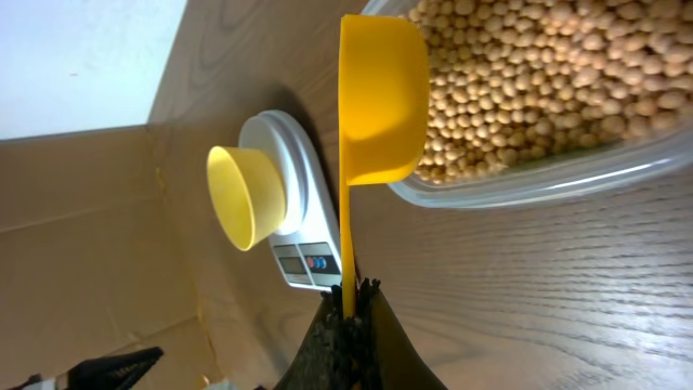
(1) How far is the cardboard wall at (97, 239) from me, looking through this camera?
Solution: 94.9 centimeters
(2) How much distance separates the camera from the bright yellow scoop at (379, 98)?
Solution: 11.1 centimeters
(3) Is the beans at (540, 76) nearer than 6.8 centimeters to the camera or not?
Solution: no
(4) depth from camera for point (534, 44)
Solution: 14.7 centimeters
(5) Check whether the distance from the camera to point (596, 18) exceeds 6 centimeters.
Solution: yes
